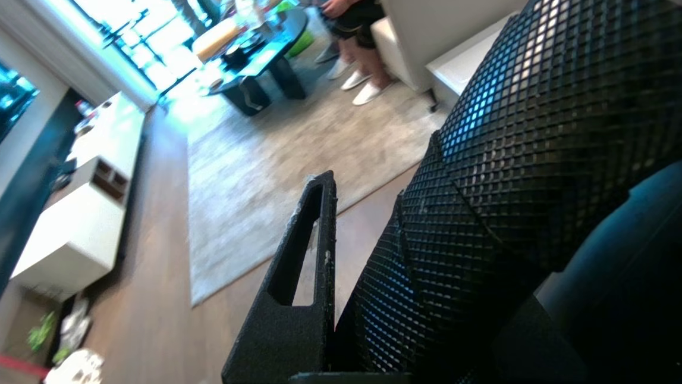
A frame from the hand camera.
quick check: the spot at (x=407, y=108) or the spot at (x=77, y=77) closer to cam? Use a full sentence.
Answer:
The spot at (x=407, y=108) and the spot at (x=77, y=77) differ in depth, and the closer of them is the spot at (x=407, y=108).
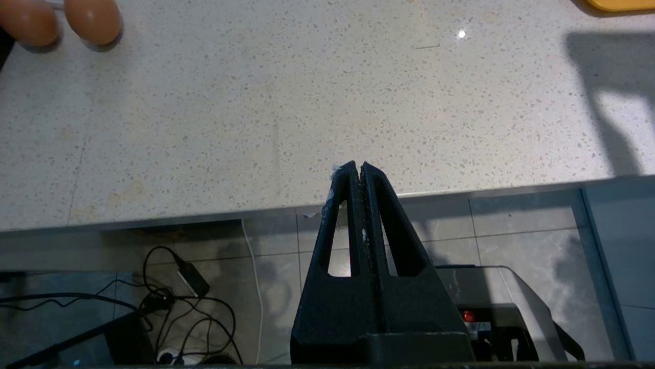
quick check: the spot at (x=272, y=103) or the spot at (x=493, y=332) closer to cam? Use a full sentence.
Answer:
The spot at (x=272, y=103) and the spot at (x=493, y=332) differ in depth, and the closer of them is the spot at (x=272, y=103).
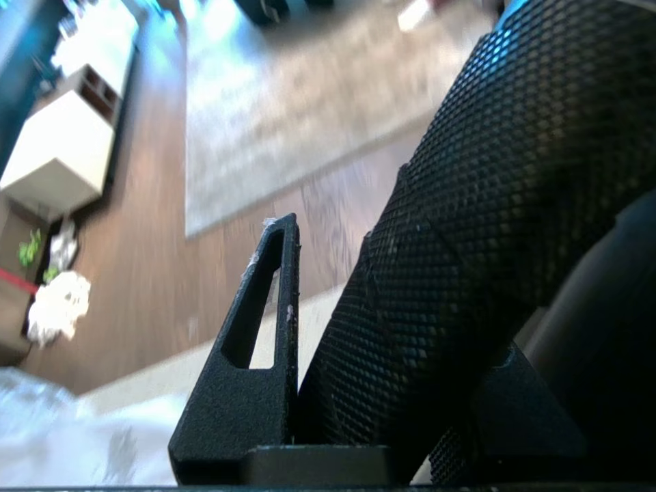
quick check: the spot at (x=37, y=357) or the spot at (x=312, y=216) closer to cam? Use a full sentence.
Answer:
The spot at (x=37, y=357) and the spot at (x=312, y=216) differ in depth, and the closer of them is the spot at (x=312, y=216).
